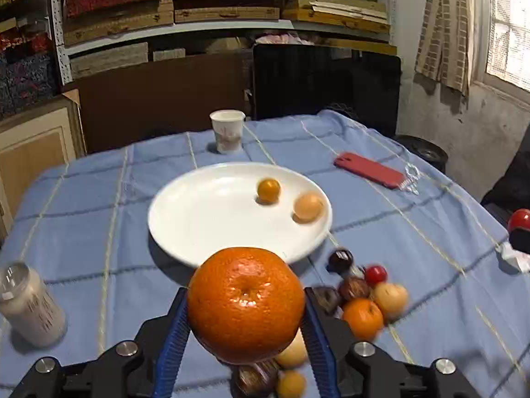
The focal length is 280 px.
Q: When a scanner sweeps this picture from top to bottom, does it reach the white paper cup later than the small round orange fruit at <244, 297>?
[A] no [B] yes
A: [A]
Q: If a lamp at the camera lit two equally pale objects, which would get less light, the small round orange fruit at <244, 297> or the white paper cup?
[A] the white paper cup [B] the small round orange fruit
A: [A]
